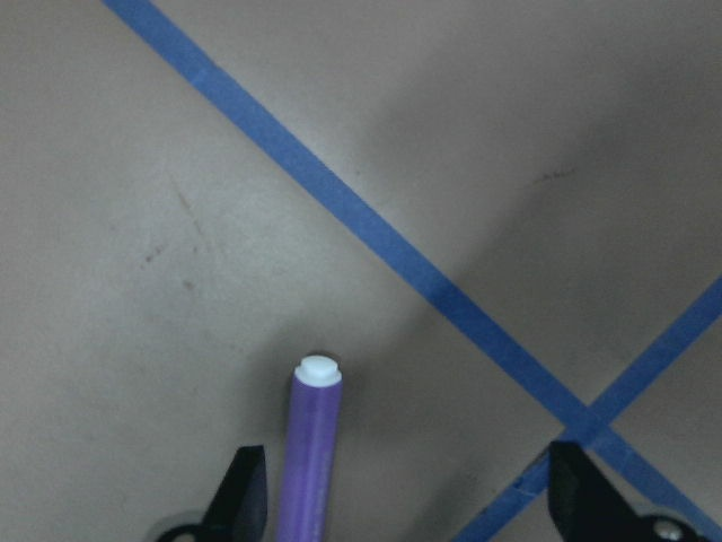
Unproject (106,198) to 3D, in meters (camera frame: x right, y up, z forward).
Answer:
(-0.083, 0.023, 0.167)

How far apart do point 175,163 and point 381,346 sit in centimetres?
8.9

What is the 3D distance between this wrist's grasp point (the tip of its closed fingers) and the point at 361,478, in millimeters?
29

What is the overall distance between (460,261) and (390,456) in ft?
0.236

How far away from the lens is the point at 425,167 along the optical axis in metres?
0.165

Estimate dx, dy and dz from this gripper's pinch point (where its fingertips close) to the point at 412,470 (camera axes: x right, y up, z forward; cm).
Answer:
(0.4, -1.1, 2.1)

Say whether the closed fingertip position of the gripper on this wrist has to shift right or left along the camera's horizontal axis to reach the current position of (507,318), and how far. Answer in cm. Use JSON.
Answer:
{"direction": "right", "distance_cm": 3.5}

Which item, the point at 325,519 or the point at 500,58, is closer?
the point at 500,58

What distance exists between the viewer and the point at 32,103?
0.162 meters

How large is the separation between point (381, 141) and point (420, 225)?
2.9cm

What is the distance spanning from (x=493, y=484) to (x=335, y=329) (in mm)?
79

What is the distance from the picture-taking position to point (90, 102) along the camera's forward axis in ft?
0.531

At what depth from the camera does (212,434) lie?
0.588 ft

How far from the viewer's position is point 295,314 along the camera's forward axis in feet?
0.566

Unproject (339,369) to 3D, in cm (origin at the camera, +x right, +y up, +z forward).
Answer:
(-0.9, -3.4, 17.6)

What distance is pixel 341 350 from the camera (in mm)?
174

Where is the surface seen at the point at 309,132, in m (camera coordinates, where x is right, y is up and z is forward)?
(-0.018, 0.043, 0.164)

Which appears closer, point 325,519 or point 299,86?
point 299,86

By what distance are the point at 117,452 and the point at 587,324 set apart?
165 mm

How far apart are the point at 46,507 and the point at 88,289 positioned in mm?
81

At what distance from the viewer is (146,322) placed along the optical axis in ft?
0.568

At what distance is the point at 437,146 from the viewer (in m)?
0.164

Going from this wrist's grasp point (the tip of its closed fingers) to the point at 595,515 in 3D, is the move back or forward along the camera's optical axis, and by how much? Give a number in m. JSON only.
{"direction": "back", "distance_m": 0.042}

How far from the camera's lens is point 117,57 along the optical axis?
6.29 inches

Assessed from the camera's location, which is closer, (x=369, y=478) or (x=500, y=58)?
(x=500, y=58)
